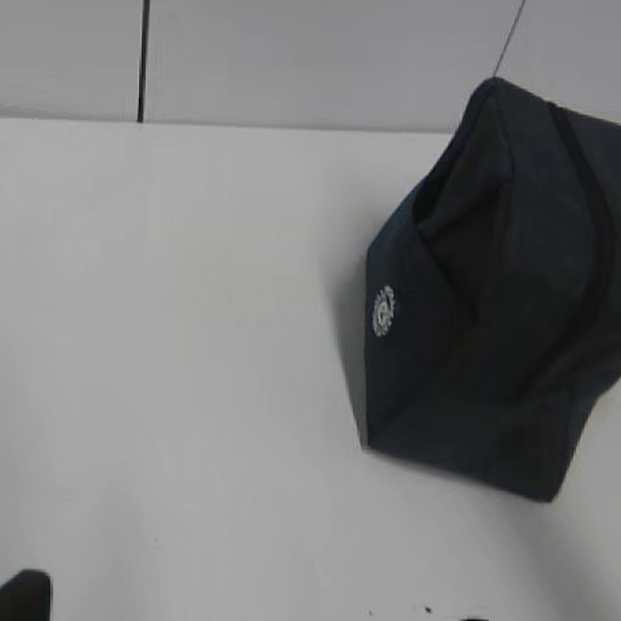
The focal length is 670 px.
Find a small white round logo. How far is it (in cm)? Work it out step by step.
Pixel: (386, 304)
Edge pixels: (384, 288), (384, 335)
Size in the image = 335 - 288 = 47 px
True size ≈ 3.2 cm
Depth = focal length * true size / size in the image = 670 * 3.2 / 47 = 45.6 cm
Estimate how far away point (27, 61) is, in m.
0.607
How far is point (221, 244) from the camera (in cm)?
54.4
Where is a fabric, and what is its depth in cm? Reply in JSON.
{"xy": [516, 267], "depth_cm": 33.4}
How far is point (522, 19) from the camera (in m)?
0.641
